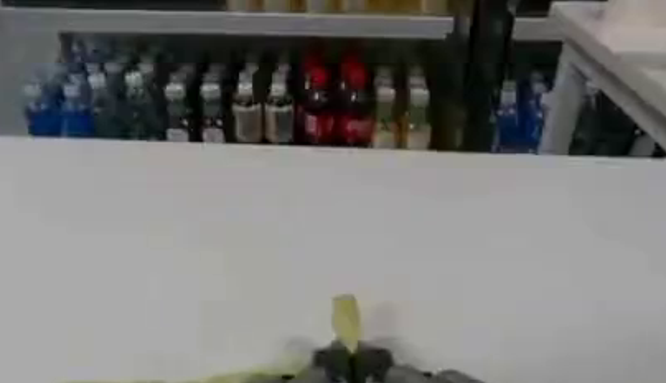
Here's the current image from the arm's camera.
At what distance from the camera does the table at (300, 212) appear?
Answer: 323 mm.
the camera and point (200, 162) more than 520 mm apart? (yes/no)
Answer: No.
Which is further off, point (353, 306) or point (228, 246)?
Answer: Point (228, 246).
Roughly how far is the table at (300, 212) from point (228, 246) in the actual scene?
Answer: 52 mm.
